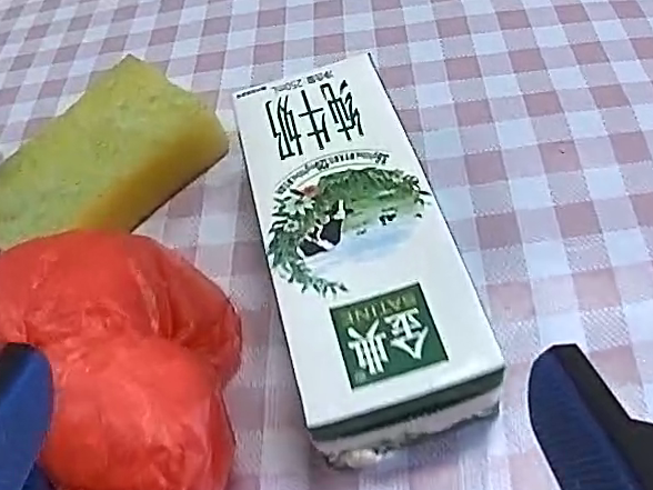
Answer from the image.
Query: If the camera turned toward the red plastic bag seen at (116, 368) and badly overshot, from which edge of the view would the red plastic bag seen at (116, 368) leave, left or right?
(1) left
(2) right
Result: 2
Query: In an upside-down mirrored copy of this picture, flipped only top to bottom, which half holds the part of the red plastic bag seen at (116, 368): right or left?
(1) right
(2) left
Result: 2
